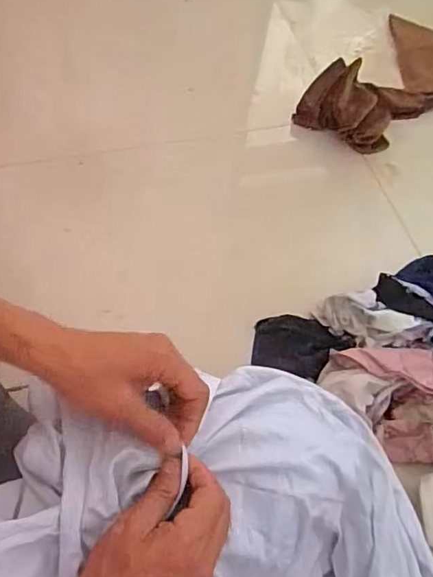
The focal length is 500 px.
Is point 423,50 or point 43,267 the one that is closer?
point 43,267

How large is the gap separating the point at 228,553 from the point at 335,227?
55.6cm

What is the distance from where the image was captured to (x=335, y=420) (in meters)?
0.516

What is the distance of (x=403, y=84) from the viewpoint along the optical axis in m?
0.929

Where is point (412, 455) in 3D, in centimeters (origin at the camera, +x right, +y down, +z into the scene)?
(21.7, 18.9, 58.9)

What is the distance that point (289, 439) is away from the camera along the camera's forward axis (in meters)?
0.452

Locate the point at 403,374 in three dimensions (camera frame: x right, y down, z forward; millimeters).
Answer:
(205, 96, 581)

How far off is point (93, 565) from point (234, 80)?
0.820 meters

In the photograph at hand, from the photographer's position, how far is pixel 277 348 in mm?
635

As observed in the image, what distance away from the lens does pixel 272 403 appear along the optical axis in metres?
0.481

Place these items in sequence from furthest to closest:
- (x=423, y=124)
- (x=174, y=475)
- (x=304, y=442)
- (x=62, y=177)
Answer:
1. (x=423, y=124)
2. (x=62, y=177)
3. (x=304, y=442)
4. (x=174, y=475)

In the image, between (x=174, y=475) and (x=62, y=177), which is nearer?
(x=174, y=475)

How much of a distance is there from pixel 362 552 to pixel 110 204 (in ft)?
1.945

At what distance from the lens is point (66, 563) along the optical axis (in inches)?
13.71

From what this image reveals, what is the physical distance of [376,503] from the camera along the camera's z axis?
49.4 centimetres

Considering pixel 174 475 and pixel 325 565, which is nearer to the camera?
pixel 174 475

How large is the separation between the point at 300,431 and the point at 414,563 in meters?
0.161

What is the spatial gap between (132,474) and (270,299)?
1.550 ft

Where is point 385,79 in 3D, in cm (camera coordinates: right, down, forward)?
(29.9, -37.5, 93.4)

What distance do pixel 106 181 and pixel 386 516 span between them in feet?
1.977

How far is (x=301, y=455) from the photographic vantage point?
44.2 cm

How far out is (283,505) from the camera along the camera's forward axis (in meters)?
0.428

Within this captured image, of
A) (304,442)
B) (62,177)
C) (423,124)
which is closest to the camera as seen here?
(304,442)
